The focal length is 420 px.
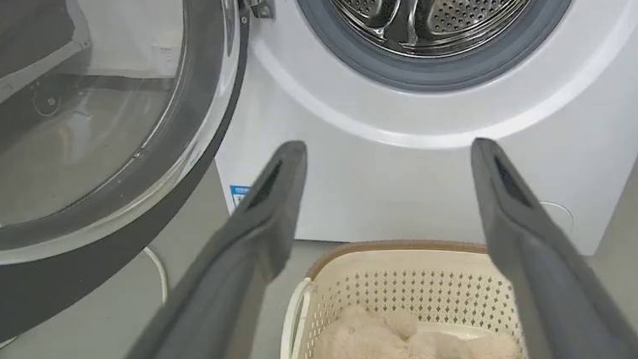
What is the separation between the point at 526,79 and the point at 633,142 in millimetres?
172

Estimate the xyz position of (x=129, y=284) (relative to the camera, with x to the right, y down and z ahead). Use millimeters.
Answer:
(-292, 161, 736)

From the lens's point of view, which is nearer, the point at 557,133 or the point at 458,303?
the point at 557,133

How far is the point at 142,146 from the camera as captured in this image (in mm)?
369

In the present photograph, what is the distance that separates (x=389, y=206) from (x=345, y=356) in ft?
0.765

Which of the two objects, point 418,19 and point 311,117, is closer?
point 311,117

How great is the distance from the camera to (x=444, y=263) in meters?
0.539

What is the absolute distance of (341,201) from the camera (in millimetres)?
650

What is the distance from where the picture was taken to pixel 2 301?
357mm

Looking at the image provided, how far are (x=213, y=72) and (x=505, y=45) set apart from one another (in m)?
0.337

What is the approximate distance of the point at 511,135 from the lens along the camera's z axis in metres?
0.513

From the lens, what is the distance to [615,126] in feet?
1.543

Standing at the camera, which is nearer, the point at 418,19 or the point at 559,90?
the point at 559,90

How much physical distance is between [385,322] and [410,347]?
87mm

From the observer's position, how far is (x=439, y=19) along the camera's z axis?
0.778 metres

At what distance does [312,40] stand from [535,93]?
29.3cm

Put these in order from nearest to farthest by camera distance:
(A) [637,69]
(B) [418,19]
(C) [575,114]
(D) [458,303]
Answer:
(A) [637,69]
(C) [575,114]
(D) [458,303]
(B) [418,19]

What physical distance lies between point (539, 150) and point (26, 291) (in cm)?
55.0

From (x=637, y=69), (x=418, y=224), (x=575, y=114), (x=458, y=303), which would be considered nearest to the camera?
(x=637, y=69)

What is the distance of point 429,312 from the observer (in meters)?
0.578

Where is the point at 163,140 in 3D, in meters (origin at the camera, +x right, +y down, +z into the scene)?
(-0.127, -0.033, 0.372)

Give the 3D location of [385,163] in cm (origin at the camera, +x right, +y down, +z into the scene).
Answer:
(9.2, -2.1, 58.8)

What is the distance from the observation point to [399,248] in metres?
0.540
